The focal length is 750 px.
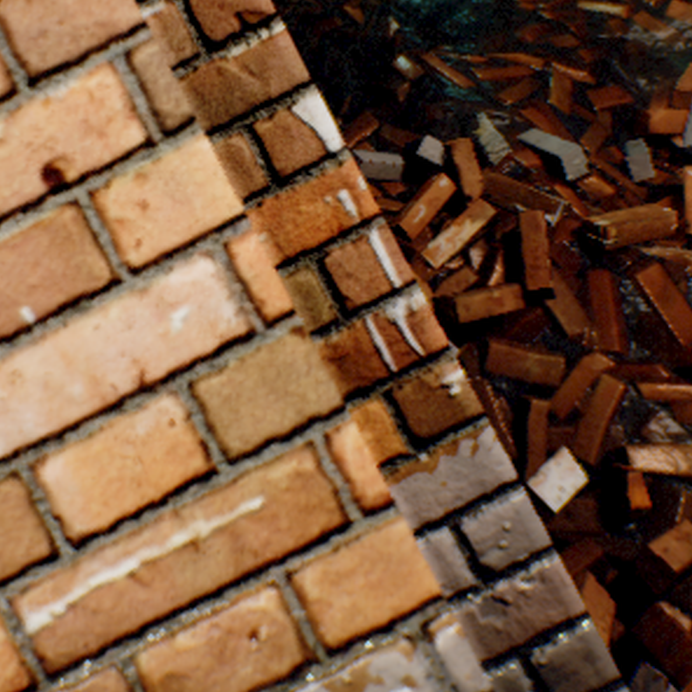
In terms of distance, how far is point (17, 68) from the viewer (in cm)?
57

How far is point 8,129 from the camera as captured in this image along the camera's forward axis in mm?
583

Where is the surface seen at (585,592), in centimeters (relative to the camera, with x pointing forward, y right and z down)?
(254, 66, 67)

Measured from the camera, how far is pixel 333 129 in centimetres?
91

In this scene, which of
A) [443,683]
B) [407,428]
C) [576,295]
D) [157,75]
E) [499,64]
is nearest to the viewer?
[157,75]

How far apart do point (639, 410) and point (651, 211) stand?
2.56ft

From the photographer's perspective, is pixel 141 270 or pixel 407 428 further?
pixel 407 428

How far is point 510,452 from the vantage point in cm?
292

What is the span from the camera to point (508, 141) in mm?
3249

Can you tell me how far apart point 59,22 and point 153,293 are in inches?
9.8

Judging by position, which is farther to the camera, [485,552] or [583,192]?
[583,192]

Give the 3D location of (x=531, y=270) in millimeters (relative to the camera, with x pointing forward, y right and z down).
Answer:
(2870, 644, -298)

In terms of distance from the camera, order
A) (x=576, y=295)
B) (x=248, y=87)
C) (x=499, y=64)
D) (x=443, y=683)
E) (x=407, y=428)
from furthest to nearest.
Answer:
(x=499, y=64), (x=576, y=295), (x=407, y=428), (x=248, y=87), (x=443, y=683)

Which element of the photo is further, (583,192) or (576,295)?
(583,192)

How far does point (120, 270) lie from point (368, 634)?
39 cm

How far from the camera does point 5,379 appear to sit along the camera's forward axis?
629 millimetres

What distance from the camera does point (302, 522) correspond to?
70cm

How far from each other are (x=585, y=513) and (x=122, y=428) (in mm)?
2371

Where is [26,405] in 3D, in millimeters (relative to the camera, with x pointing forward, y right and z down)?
(637, -279, 52)

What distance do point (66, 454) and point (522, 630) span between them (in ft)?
2.21

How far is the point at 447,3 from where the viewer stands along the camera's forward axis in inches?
164

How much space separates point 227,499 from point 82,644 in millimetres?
180

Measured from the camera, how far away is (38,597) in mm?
675
